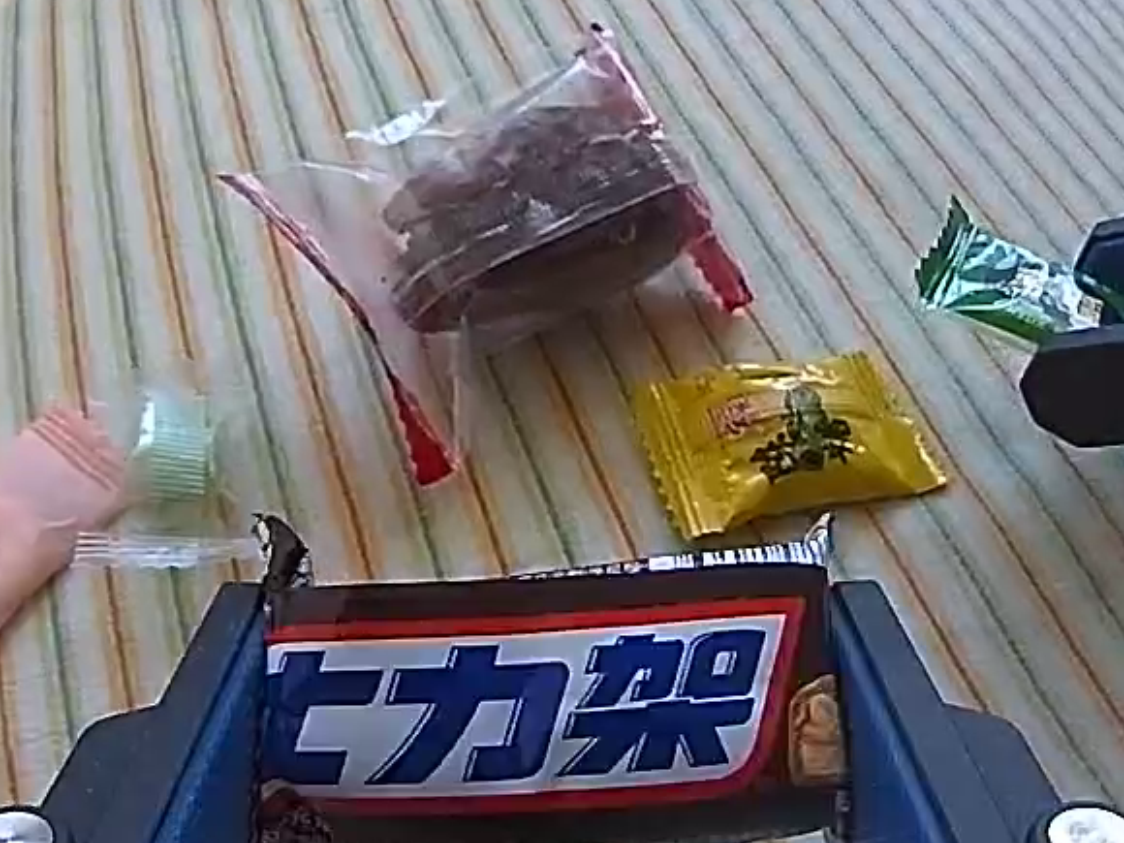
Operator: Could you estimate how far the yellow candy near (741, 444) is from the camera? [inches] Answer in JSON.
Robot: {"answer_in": 7.0}
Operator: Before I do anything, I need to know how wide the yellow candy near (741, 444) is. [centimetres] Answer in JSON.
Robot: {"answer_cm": 2.3}
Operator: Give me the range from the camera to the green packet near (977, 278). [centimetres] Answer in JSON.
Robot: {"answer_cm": 17.8}
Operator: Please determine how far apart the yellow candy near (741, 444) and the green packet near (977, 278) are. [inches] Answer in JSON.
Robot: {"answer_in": 1.8}
